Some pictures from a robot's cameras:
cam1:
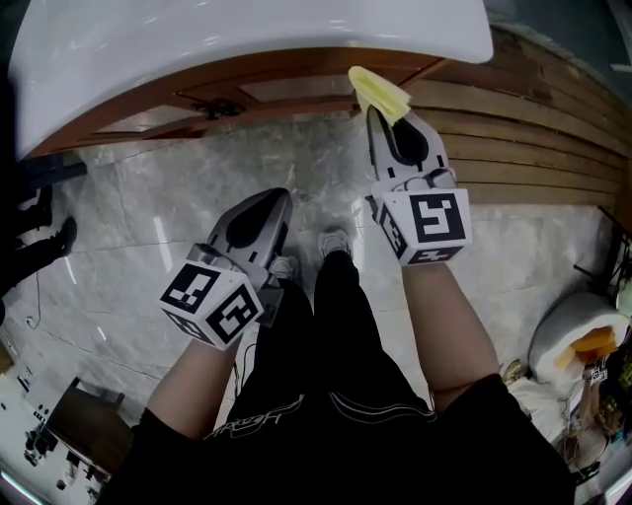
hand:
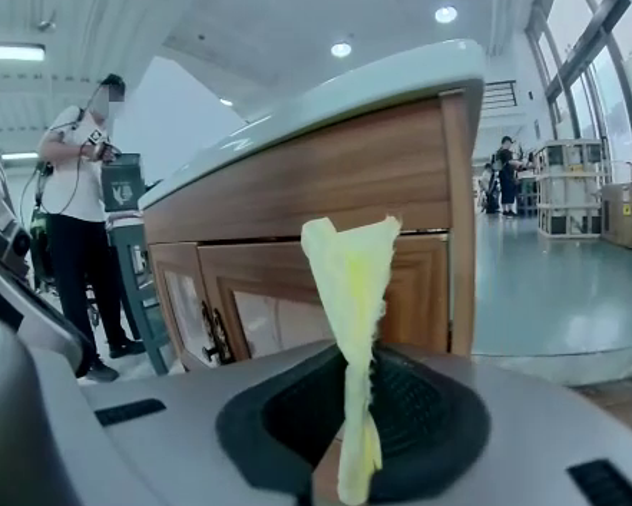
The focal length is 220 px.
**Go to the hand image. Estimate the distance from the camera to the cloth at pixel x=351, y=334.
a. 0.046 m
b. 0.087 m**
b

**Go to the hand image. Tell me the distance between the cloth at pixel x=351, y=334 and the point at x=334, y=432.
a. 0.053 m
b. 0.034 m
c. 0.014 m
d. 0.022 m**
a

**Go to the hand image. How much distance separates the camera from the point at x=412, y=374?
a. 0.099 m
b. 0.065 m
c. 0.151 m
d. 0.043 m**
b

